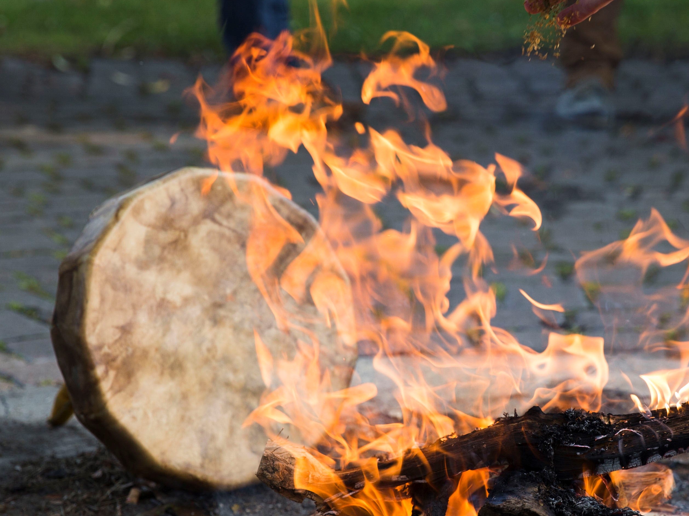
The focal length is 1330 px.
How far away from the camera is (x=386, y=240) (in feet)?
11.3

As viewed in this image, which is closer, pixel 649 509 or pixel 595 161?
pixel 649 509

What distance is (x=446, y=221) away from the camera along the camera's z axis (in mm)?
2919

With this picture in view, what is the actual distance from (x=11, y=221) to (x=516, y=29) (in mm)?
5167

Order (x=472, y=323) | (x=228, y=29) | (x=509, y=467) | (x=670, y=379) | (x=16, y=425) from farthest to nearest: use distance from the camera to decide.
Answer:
(x=228, y=29) → (x=472, y=323) → (x=16, y=425) → (x=670, y=379) → (x=509, y=467)

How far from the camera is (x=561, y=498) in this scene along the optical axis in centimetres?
222

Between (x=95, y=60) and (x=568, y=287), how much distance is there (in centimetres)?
504

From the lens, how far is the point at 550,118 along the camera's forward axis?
24.7ft

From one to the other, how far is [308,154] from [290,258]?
347 centimetres

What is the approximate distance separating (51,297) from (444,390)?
7.55 ft

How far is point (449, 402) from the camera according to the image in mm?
2862

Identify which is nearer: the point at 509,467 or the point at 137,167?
the point at 509,467

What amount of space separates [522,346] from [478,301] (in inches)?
6.9

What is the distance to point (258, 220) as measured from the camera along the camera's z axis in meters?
3.21

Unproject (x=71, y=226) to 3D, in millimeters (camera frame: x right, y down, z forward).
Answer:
(-1142, -130, 5766)

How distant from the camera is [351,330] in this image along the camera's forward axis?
132 inches

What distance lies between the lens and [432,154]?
297cm

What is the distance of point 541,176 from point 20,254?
8.05ft

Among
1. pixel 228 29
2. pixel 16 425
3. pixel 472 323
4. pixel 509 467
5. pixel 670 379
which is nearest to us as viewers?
pixel 509 467

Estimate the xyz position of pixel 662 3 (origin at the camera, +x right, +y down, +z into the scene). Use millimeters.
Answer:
(2567, -2058, 10647)

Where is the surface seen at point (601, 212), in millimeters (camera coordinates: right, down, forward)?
(1134, -201, 5810)

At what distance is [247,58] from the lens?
3.69 meters
